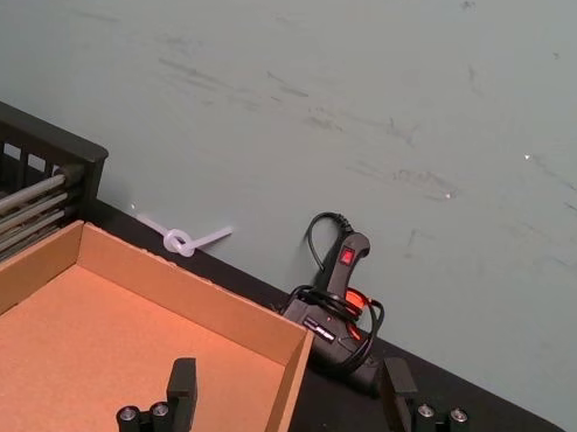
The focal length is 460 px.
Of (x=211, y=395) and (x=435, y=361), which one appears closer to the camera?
(x=211, y=395)

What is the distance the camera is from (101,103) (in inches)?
17.24

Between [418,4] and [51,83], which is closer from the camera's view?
[418,4]

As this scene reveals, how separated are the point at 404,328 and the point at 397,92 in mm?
209

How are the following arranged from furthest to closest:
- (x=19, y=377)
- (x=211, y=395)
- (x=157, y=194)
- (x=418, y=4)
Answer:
(x=157, y=194) → (x=418, y=4) → (x=211, y=395) → (x=19, y=377)

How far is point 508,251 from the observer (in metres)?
0.37

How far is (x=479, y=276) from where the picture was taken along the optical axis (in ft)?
1.27

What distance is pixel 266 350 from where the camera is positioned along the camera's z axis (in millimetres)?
350

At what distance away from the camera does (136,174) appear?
45.1cm

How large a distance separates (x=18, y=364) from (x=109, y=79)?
0.887 ft

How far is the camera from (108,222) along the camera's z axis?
1.455 feet

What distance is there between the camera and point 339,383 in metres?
0.36

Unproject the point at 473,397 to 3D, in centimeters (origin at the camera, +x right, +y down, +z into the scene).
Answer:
(16.3, 16.0, 40.2)

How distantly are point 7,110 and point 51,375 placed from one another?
0.733 ft

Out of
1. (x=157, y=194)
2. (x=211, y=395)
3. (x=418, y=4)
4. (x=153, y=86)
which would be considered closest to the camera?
(x=211, y=395)

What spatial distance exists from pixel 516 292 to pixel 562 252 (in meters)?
0.05

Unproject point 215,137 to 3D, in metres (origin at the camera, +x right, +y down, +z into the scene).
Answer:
(-0.066, -0.071, 0.415)

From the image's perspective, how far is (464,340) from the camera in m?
0.41

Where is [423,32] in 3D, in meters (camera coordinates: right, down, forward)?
(0.098, -0.134, 0.343)

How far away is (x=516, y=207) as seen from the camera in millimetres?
361

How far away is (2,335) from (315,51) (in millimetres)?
302

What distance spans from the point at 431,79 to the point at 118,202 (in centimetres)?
31.8

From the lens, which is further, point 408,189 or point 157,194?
point 157,194
